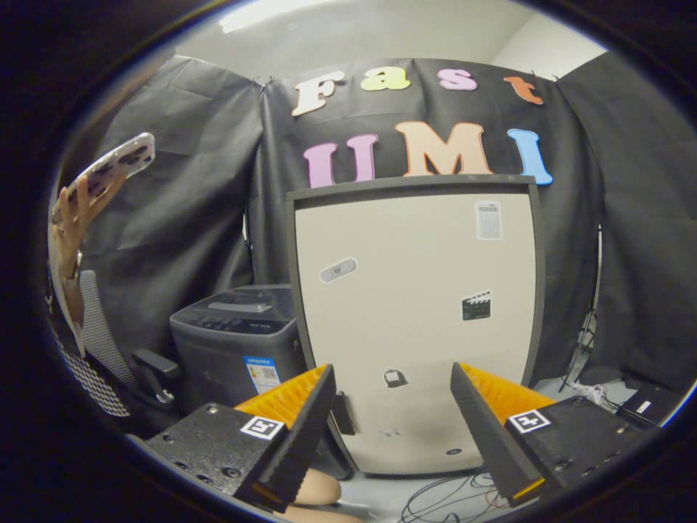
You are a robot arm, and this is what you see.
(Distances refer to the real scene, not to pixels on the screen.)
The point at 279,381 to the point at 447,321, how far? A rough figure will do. 36 centimeters
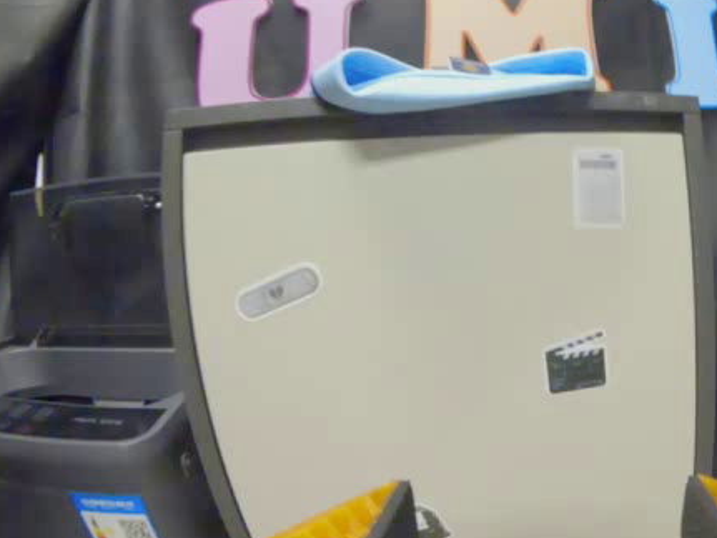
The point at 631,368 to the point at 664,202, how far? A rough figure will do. 15 centimeters
